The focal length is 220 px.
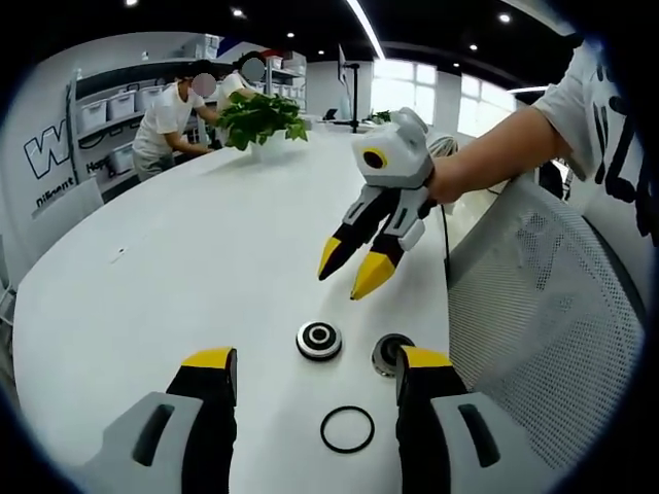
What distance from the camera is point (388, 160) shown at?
0.648ft

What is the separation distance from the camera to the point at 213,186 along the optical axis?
1.909ft

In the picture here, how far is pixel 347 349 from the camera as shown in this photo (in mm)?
205

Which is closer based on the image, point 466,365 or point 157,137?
point 466,365

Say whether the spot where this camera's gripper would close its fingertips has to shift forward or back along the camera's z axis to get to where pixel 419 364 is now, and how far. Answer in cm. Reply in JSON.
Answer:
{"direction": "back", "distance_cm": 3.1}

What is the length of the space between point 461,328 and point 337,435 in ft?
0.65

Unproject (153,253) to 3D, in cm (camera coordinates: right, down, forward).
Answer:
(-32.6, 0.5, 31.8)

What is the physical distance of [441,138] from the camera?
3.044 feet

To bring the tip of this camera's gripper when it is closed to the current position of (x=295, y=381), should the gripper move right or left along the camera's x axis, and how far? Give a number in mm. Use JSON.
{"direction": "left", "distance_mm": 33}

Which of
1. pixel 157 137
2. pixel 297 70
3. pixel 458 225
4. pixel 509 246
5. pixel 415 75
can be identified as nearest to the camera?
pixel 509 246

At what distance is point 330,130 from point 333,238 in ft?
6.28

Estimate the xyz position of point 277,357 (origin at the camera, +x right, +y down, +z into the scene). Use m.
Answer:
(-0.049, 0.106, 0.194)

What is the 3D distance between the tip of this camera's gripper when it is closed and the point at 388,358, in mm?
91

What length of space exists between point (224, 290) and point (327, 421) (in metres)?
0.20

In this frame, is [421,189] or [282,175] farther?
[282,175]

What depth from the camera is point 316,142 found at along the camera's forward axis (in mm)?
1177

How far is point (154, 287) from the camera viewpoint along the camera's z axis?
0.25 meters

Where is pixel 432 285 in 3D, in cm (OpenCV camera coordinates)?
(14.9, 4.9, 27.8)

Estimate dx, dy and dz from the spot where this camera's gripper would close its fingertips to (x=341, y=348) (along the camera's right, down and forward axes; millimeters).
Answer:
(11, 40, 90)

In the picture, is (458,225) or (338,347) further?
(458,225)

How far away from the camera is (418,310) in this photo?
24.4 cm

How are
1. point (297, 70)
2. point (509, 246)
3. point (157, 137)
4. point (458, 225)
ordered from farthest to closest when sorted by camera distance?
point (297, 70), point (458, 225), point (157, 137), point (509, 246)

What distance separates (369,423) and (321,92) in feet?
18.48

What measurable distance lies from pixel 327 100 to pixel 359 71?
118.2cm

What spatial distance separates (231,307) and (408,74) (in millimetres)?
5957

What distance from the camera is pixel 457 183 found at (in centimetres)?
23.0

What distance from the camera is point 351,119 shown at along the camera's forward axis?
6.203 ft
